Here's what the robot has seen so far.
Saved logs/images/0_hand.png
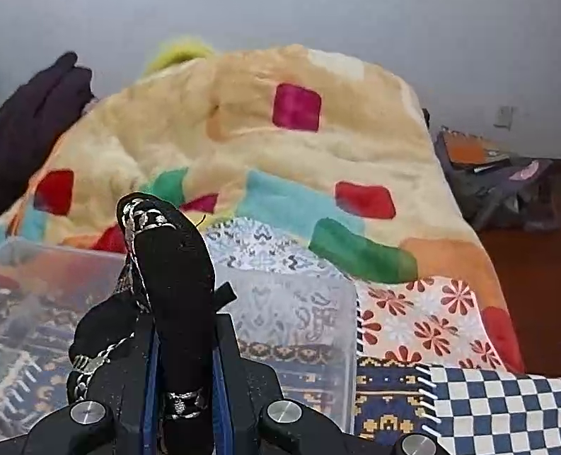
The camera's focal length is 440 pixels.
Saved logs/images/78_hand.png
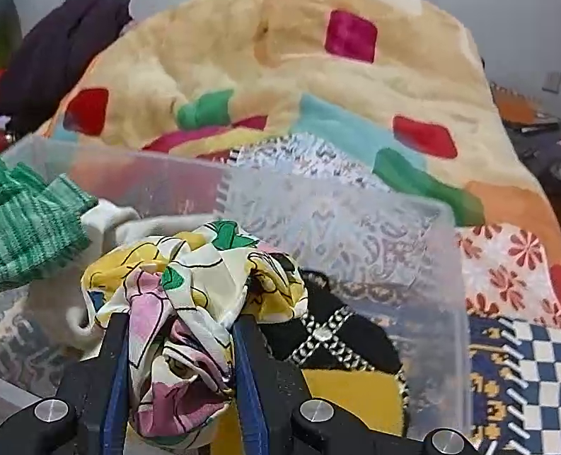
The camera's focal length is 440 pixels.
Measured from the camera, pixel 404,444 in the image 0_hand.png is 2.9 inches away.
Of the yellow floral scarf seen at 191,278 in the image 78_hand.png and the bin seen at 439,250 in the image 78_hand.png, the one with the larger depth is the bin.
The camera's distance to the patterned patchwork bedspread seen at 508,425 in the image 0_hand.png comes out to 9.8 inches.
